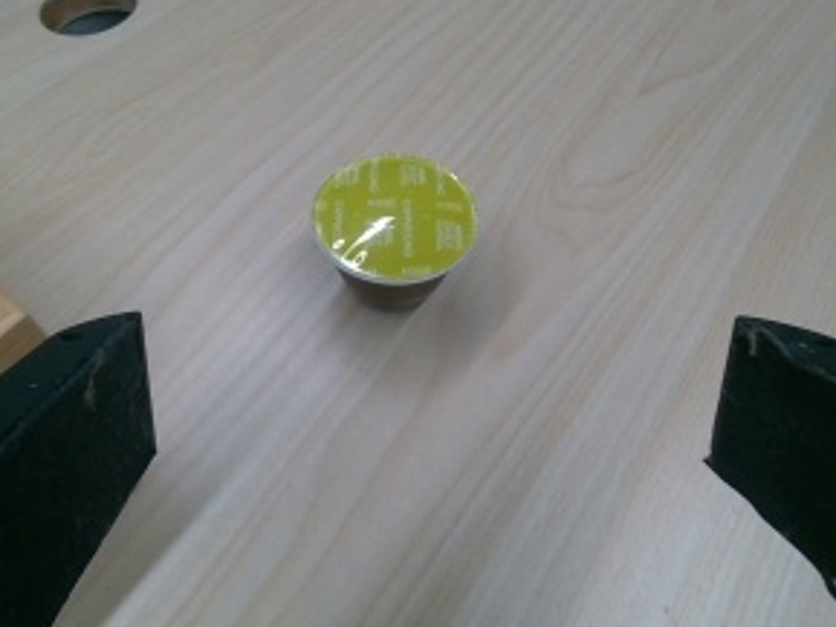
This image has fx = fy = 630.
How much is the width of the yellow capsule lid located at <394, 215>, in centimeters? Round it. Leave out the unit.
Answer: 5
